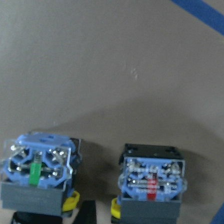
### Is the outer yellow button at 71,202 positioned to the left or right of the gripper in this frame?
left

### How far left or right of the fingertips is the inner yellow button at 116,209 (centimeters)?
left by 2.9 cm

